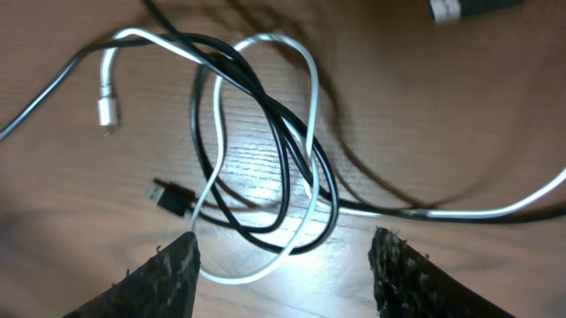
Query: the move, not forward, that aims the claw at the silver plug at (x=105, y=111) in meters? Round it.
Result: left: 0.12 m and up: 0.02 m
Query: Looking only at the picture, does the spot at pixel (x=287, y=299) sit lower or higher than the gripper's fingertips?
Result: lower
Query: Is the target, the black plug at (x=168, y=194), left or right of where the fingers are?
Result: left
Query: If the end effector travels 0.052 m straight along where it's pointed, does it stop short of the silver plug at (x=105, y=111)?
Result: yes
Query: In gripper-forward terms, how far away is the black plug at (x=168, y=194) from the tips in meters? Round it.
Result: about 0.10 m
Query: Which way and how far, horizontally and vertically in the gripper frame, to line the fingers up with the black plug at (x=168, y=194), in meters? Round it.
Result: left: 0.08 m and down: 0.04 m
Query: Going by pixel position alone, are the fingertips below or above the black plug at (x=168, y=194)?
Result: below
